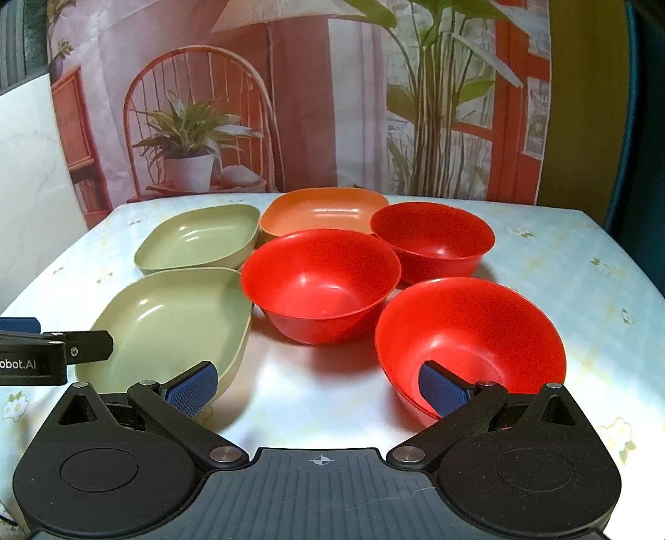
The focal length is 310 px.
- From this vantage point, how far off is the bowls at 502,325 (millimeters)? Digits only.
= 180
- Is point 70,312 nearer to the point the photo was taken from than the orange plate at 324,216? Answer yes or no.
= yes
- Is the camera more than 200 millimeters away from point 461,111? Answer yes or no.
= yes
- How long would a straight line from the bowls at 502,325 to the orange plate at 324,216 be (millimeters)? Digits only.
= 275
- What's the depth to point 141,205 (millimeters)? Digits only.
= 545
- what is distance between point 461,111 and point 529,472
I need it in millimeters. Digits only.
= 543
